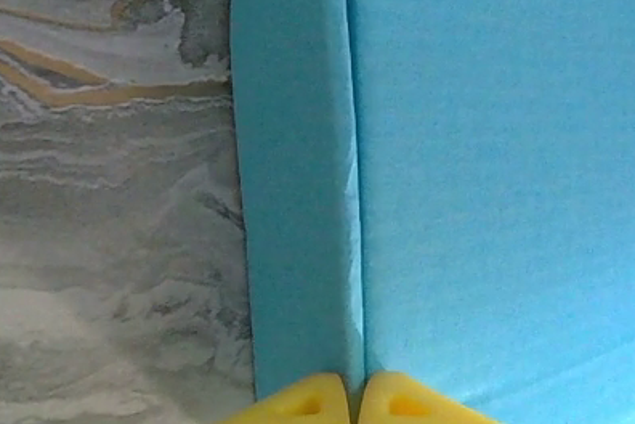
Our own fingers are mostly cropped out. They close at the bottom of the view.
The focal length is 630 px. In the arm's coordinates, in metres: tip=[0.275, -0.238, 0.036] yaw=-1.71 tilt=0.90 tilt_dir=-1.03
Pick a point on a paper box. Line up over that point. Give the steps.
Paper box: pixel (571, 114)
Going straight down, the gripper lands at: (251, 384)
Gap right in the image ≈ 0.052 m
Gap up in the image ≈ 0.049 m
Image right, in the arm's axes = (cos(yaw), sin(yaw)) = (cos(-1.71), sin(-1.71)) = (-0.139, -0.990)
Image up, in the arm's axes = (-sin(yaw), cos(yaw)) = (0.990, -0.139)
Move = gap right × image right + gap up × image up = 0.052 × (-0.139, -0.990) + 0.049 × (0.990, -0.139) = (0.041, -0.058) m
Target = tip + move = (0.275, -0.238) + (0.041, -0.058) = (0.316, -0.296) m
Length of the move = √(0.041² + (-0.058)²) = 0.071 m
Lined up before moving (within 0.02 m)? 0.071 ≥ 0.02, so no
